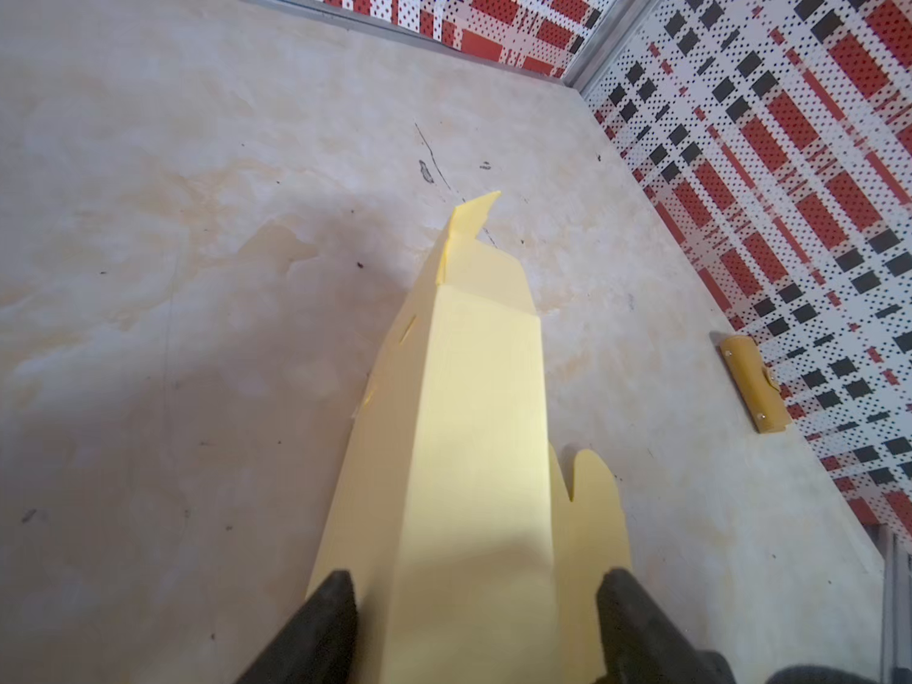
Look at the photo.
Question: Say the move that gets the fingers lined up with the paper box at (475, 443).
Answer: left by 0.0 cm, up by 2.2 cm

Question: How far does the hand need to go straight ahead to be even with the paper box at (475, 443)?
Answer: 2.5 cm

